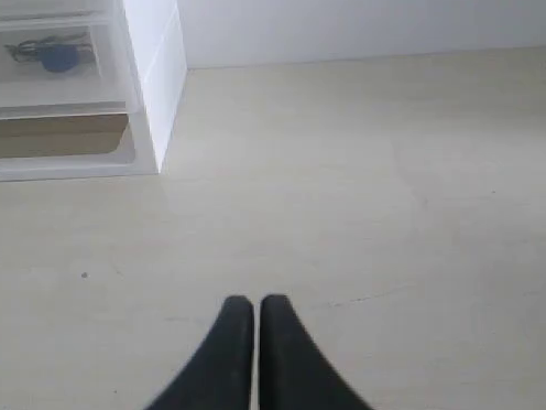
The distance from the camera to the spot at (253,289) is 36.1 cm.
The spot at (384,143) sits 50.4 cm from the camera.
The camera's distance to the spot at (456,31) comes out to 64.4 cm.
